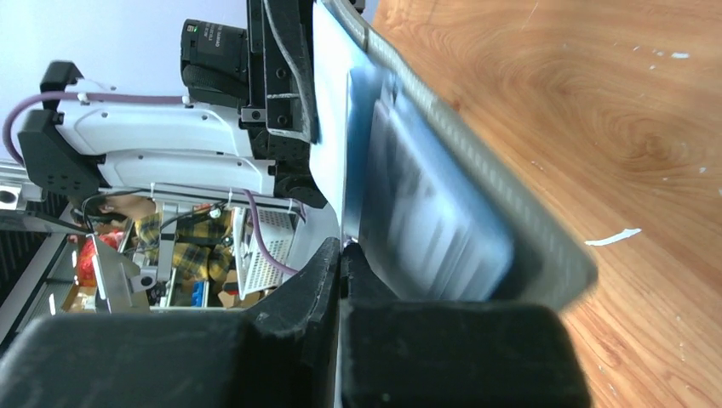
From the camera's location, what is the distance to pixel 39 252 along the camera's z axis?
4.120 m

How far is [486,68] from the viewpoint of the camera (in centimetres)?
34.5

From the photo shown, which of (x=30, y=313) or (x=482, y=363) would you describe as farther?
(x=30, y=313)

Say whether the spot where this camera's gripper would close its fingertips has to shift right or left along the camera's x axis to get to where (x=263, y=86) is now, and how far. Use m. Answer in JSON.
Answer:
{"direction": "left", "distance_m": 0.060}

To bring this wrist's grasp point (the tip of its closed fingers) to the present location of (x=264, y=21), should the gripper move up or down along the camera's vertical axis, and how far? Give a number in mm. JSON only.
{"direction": "up", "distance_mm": 132}

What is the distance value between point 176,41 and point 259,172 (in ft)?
1.210

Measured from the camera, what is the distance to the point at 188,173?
0.435m

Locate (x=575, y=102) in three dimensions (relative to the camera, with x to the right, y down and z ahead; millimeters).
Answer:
(152, -70, 253)

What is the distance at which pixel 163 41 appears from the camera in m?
0.630

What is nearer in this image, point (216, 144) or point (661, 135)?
point (661, 135)

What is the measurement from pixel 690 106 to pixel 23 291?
17.618 ft

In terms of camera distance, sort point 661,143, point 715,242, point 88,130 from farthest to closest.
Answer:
point 88,130 > point 661,143 > point 715,242

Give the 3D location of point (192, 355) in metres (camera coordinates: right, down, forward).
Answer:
(-0.014, 0.013, 0.031)

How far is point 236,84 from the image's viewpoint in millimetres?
307

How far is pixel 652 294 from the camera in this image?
19.5 cm

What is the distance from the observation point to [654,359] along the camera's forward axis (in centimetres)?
19.0

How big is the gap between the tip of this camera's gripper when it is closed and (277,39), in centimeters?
13.4

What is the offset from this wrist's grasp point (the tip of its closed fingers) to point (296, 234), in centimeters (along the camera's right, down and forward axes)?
(-15.0, 6.5, 79.4)

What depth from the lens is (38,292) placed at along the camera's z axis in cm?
396.8

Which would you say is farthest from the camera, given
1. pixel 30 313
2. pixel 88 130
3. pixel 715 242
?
pixel 30 313

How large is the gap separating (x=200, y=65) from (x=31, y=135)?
0.619ft

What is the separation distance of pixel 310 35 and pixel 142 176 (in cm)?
31.6

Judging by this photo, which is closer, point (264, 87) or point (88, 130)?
point (264, 87)

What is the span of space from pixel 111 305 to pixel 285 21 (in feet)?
2.189

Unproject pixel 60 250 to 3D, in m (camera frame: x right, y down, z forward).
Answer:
(-3.467, 0.566, 4.227)

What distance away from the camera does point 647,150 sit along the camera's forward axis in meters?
0.206

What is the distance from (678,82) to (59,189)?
1.831 feet
